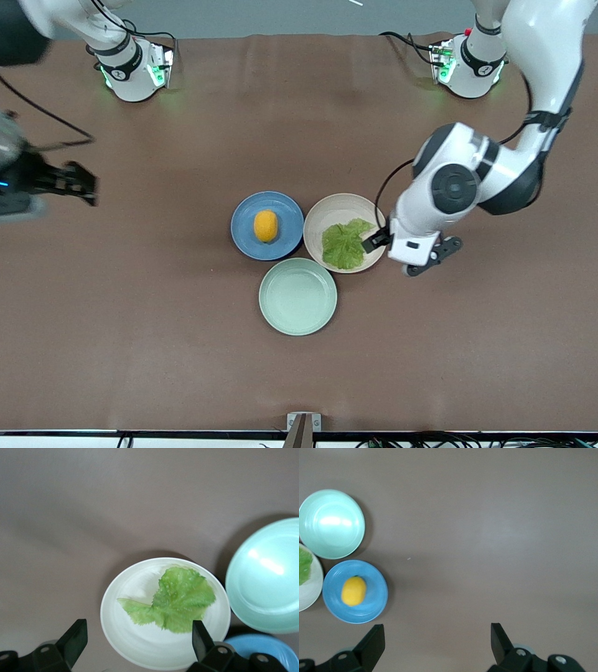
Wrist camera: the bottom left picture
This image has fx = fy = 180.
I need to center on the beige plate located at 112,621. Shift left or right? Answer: left
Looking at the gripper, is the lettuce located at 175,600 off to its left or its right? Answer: right
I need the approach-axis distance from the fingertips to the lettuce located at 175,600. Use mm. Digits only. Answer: 153
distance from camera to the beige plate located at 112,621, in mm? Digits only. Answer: 332
